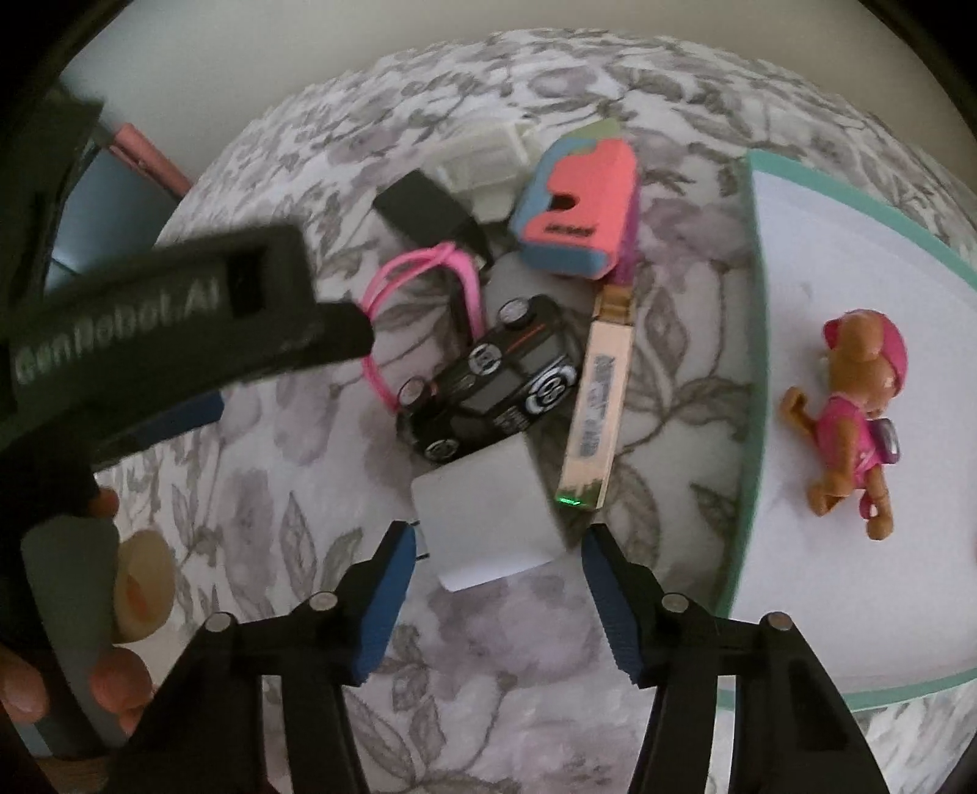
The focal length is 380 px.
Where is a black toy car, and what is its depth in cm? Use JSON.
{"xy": [489, 385], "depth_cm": 11.5}
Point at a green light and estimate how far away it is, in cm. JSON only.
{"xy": [596, 422], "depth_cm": 11.5}
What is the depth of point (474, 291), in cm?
12.8
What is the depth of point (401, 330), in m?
0.168
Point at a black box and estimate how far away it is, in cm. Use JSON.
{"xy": [428, 208], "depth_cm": 13.5}
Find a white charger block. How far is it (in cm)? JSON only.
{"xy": [489, 520], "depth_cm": 11.0}
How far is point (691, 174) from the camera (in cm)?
14.7
